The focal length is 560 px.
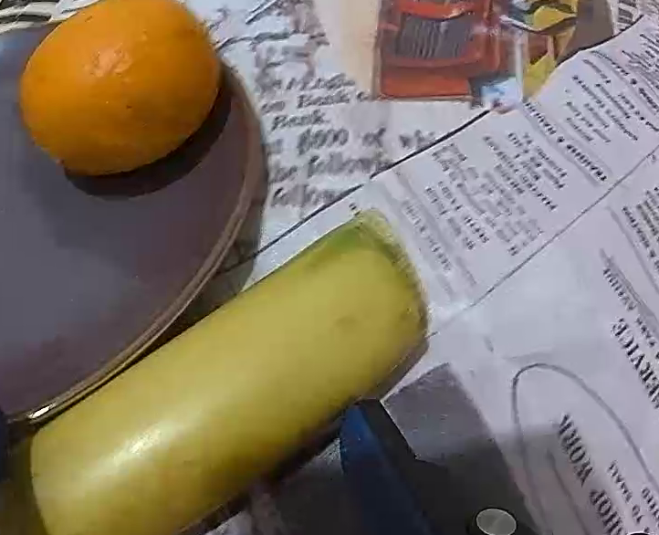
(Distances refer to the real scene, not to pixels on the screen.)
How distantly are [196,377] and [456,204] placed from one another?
3.54 inches

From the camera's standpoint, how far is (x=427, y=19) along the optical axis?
0.660ft

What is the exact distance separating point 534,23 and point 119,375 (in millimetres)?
195

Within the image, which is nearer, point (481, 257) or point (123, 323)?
point (123, 323)

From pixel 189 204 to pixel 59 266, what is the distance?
4.4 cm

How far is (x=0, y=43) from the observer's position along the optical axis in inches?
7.92

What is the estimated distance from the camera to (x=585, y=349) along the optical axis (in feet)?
0.454

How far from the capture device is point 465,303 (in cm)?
14.6

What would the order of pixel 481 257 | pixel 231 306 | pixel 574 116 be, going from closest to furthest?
1. pixel 231 306
2. pixel 481 257
3. pixel 574 116

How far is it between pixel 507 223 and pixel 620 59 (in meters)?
0.097

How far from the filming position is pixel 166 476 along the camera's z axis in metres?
0.104

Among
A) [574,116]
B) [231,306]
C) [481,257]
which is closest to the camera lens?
[231,306]

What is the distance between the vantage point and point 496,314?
144 millimetres

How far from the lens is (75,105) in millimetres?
142

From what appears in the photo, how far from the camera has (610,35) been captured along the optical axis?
0.196 m

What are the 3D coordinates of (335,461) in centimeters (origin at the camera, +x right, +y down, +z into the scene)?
(0.3, 4.6, 13.1)

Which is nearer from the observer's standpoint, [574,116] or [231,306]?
[231,306]

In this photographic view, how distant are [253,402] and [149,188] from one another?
0.086 metres

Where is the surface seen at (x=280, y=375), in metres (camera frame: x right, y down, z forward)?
(-0.010, 0.022, 0.114)

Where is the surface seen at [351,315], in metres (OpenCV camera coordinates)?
(0.005, 0.010, 0.120)

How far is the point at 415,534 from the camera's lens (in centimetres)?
7.9

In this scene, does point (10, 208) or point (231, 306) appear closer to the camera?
point (231, 306)

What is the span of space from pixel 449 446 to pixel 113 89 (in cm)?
12.8
